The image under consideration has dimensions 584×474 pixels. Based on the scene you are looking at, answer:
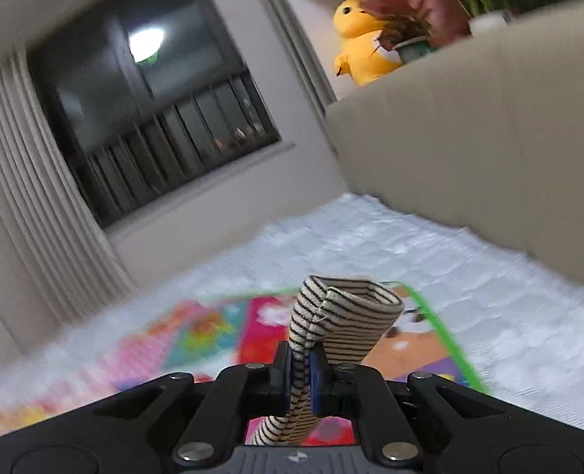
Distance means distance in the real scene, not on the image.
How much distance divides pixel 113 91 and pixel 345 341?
2.377 meters

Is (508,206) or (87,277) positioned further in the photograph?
(87,277)

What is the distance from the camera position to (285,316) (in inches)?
23.76

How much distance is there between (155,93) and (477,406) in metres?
2.320

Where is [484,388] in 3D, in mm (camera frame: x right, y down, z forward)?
(186, 142, 272)

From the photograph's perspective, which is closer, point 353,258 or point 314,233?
point 353,258

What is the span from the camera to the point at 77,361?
2.925ft

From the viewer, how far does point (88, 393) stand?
65.0cm

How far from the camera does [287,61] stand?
1937mm

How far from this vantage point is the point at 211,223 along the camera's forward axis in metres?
2.092

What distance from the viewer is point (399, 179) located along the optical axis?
2.647ft

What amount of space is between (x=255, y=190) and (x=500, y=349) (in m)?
1.884

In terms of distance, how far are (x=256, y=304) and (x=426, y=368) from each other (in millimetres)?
438

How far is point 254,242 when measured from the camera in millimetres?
1195

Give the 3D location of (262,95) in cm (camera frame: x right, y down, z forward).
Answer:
(-17.7, -86.6, 198.1)

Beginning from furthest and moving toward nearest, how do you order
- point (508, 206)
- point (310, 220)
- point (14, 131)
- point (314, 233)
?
point (14, 131)
point (310, 220)
point (314, 233)
point (508, 206)

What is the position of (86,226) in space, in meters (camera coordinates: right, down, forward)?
(-1.271, -0.094, 1.871)

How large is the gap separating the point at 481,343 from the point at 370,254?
37.5cm

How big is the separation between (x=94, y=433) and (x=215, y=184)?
2080mm

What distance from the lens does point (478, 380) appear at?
0.931 feet

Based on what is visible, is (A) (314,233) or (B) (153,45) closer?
(A) (314,233)

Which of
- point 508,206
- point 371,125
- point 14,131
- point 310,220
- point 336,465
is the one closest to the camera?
point 336,465

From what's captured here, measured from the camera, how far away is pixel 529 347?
0.286 m
